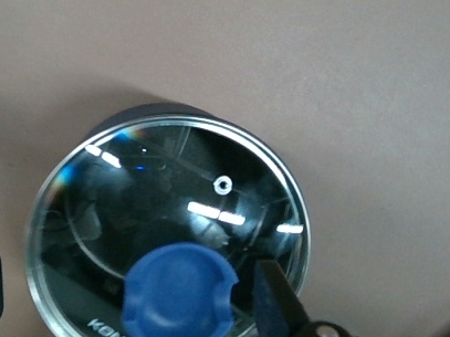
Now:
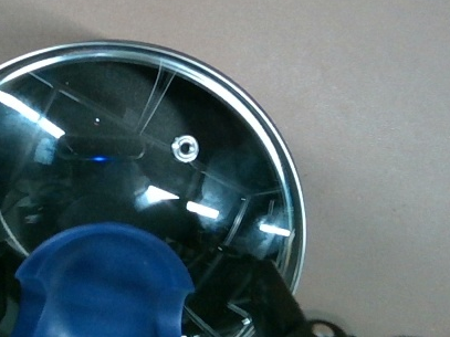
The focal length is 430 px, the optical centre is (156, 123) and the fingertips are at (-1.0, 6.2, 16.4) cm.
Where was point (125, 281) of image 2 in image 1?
[192, 279]
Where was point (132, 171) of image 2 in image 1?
[187, 202]
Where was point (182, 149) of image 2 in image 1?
[221, 186]
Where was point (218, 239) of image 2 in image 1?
[244, 241]
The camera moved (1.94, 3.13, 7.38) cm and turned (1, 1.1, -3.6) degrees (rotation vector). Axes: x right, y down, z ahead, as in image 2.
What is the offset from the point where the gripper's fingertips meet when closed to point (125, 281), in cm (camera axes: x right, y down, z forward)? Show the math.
Match in image 1: (192, 279)
Lens distortion: small
Corrected for the turn = (192, 279) rotated by (-1, -1.1, 3.6) degrees = (174, 289)
Disparity in x = 174 − 125 = 49 px
Pixels from centre = 174 − 156 = 18 px
Depth = (focal length × move right − pixels from centre × move ahead) ÷ disparity = (430 × 1.94 − 18 × 7.38) ÷ 49 = (834.2 − 132.84) ÷ 49 = 701.36 ÷ 49 = 14.3 cm
Right of the camera = (x − centre x) × depth ÷ focal length = (125 − 156) × 14.3 ÷ 430 = -1.0 cm
Down from the camera = (y − centre y) × depth ÷ focal length = (281 − 123) × 14.3 ÷ 430 = 5.3 cm
Offset = (right, down, depth) − fingertips = (-1.0, 5.3, 14.3) − (-1.0, 6.2, 16.4) = (0.0, -0.9, -2.1) cm
Between the fingers? maybe
